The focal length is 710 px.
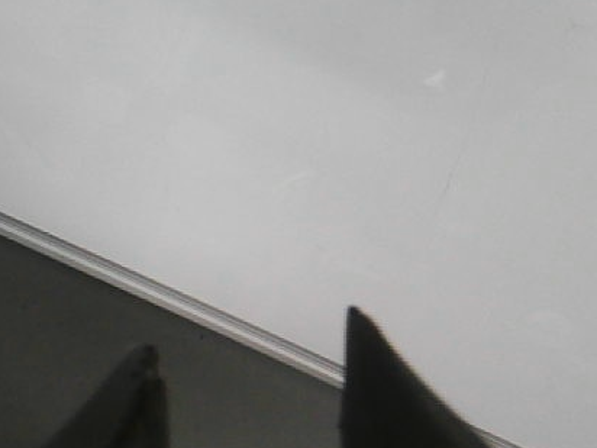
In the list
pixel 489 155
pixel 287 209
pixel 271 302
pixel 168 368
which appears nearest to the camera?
pixel 489 155

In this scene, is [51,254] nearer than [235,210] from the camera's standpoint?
No

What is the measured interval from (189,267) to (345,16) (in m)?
0.193

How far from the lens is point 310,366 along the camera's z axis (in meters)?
0.472

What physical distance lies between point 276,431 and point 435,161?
2.836 feet

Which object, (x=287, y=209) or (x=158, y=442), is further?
(x=287, y=209)

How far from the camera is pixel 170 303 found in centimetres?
47.0

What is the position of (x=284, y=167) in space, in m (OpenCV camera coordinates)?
(-0.008, -0.032, 0.402)

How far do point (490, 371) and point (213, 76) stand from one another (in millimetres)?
240

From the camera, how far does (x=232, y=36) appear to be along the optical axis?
370mm

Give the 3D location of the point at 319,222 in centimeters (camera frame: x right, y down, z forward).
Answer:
(1.2, -0.1, 41.6)

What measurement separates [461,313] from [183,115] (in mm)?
197

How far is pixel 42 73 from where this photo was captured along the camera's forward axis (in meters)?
0.409

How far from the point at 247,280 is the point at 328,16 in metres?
0.177

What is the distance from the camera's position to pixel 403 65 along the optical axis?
356 mm

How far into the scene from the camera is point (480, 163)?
0.373m

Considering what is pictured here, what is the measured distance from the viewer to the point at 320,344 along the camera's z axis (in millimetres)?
465

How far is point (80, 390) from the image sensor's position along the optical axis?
3.715 feet

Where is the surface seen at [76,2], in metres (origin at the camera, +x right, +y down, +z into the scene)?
(-0.122, -0.122, 0.381)

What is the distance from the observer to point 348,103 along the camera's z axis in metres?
0.373

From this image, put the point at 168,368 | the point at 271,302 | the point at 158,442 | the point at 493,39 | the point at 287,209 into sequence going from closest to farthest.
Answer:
the point at 158,442
the point at 493,39
the point at 287,209
the point at 271,302
the point at 168,368

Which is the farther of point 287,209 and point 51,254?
point 51,254

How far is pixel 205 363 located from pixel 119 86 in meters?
0.834
